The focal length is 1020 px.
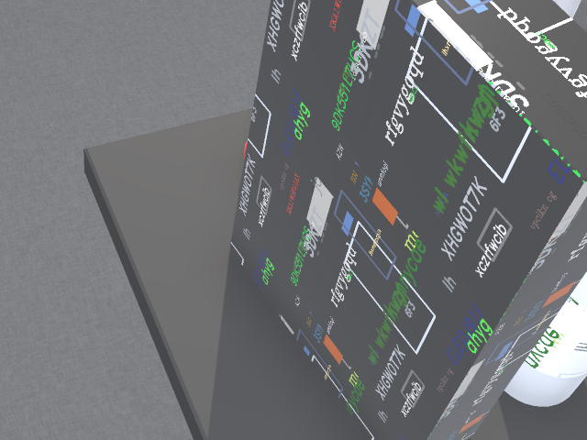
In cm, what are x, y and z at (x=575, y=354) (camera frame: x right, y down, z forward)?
(16.1, 7.7, 58.4)

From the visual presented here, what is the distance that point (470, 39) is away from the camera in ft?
1.301

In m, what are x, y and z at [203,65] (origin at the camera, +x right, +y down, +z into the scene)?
(-0.149, -0.255, 1.690)

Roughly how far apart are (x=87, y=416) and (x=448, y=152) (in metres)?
0.982

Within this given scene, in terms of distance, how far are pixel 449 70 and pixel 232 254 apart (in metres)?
0.301

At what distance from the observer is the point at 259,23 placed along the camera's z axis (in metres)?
1.766

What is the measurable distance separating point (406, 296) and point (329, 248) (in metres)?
0.065

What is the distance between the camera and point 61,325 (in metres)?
1.377

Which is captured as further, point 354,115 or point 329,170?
point 329,170

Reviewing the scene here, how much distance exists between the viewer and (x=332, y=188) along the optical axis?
20.55 inches

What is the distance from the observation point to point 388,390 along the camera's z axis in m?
0.561

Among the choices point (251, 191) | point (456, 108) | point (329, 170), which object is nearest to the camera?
point (456, 108)

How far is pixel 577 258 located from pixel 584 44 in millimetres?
93

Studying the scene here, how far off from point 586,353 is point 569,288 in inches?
4.91

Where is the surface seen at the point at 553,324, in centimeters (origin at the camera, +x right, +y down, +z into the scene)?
(14.6, 5.9, 57.3)

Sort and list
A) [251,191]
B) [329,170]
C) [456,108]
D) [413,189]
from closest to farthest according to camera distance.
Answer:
[456,108]
[413,189]
[329,170]
[251,191]

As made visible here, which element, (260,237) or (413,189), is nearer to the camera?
(413,189)

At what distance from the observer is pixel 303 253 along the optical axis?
583mm

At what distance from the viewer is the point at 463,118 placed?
0.407m

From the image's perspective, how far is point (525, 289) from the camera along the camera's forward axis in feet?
1.402

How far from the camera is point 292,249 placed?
593 millimetres

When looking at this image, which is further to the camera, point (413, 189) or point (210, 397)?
point (210, 397)

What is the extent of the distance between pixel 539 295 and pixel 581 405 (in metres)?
0.223
